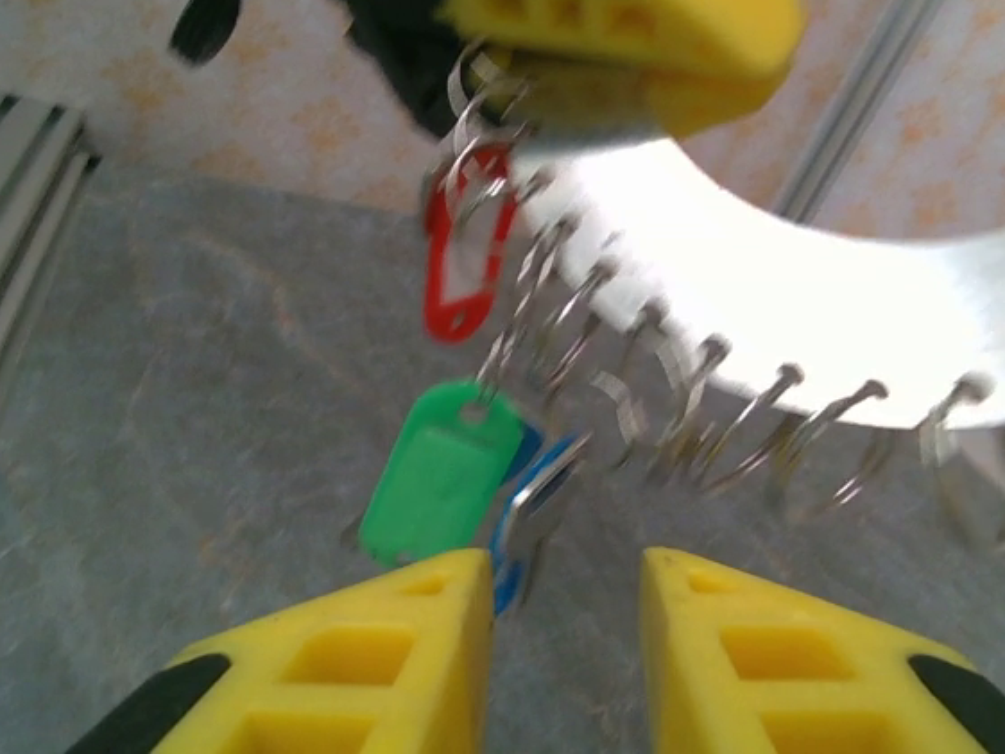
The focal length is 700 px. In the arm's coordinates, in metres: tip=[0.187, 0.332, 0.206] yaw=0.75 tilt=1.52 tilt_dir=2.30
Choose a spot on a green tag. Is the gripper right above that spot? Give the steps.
Green tag: at (459, 441)
Going straight down, the gripper lands: below the image
Offset right in the image ≈ -0.017 m
Offset up in the image ≈ 0.038 m
Image right, in the arm's axes = (cos(yaw), sin(yaw)) = (cos(0.75), sin(0.75)) = (0.732, 0.682)
Image up, in the arm's axes = (-sin(yaw), cos(yaw)) = (-0.682, 0.732)
Move = offset right · image right + offset up · image up = -0.017 · (0.732, 0.682) + 0.038 · (-0.682, 0.732) = (-0.038, 0.016) m
Goal = tip + move = (0.187, 0.332) + (-0.038, 0.016) = (0.149, 0.348) m
Length of the move = √((-0.038)² + 0.016²) = 0.041 m
Lined up (within 0.02 m)? 0.041 ≥ 0.02, so no
